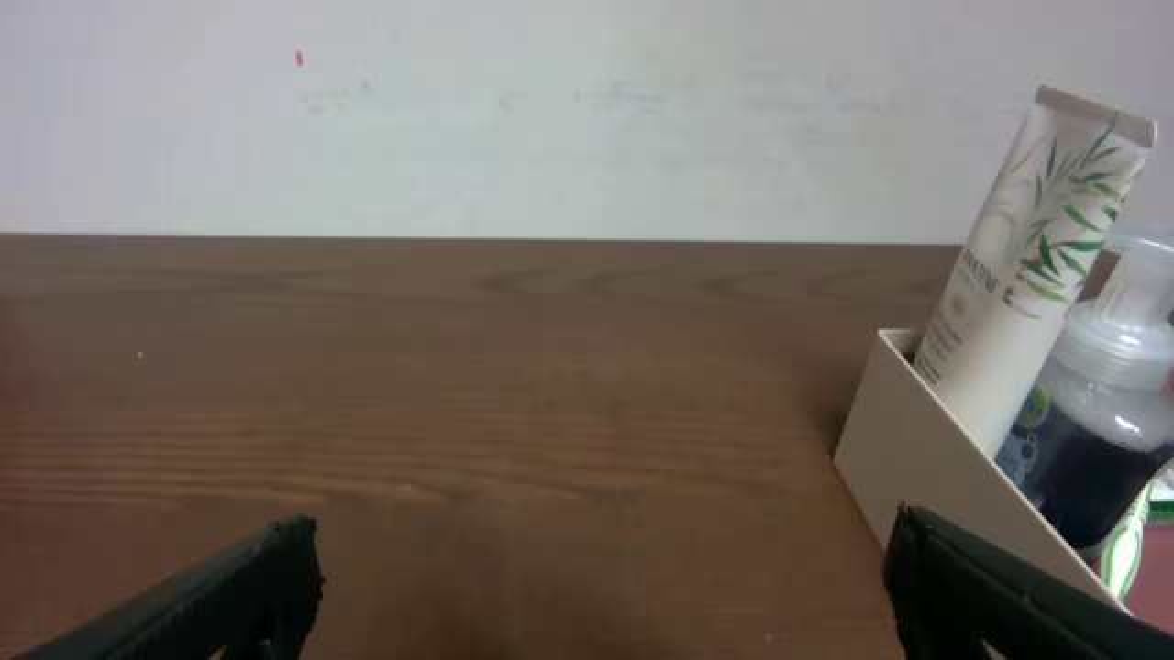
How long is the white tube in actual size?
~12.5 cm.

